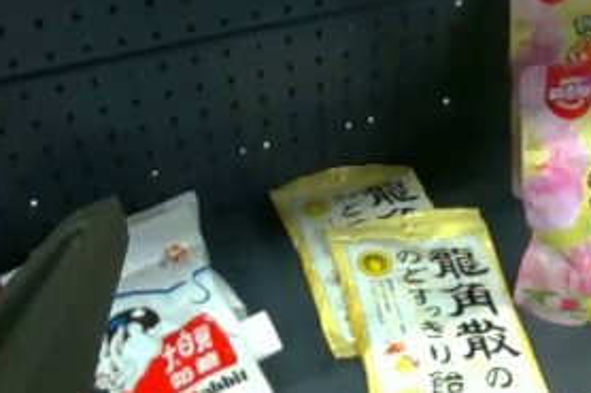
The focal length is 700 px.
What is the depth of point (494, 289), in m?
0.530
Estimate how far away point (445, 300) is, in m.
0.519
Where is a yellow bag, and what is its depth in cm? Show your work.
Position in the image: (445, 349)
Opposite edges: (355, 336), (511, 305)
Span in pixels = √((511 − 355)² + (336 − 305)²) = 159 px
Real span ≈ 12.1 cm
Depth = focal length × real span / span in pixels = 700 × 12.1 / 159 = 53.3 cm
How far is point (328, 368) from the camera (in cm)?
50.5
